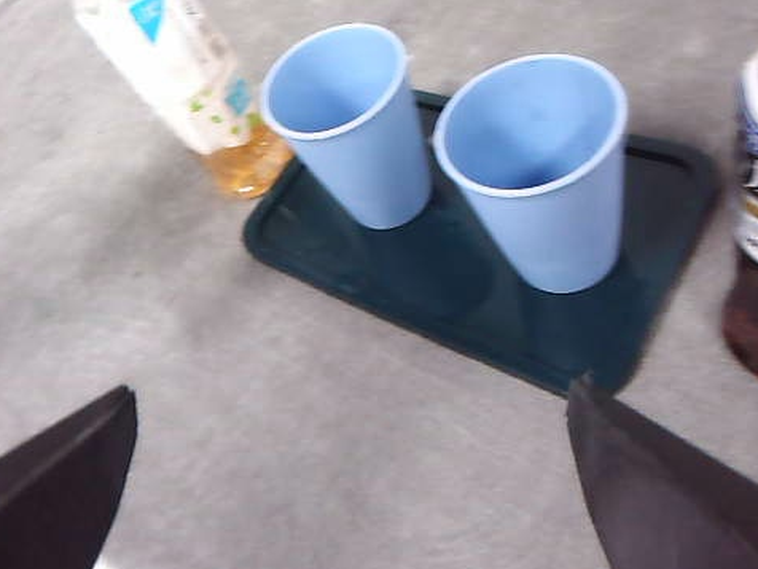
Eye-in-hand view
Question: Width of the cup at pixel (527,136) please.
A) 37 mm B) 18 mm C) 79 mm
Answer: C) 79 mm

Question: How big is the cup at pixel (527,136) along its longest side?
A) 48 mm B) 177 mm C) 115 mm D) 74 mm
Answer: C) 115 mm

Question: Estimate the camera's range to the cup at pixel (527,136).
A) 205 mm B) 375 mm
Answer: B) 375 mm

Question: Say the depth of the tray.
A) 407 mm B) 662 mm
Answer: A) 407 mm

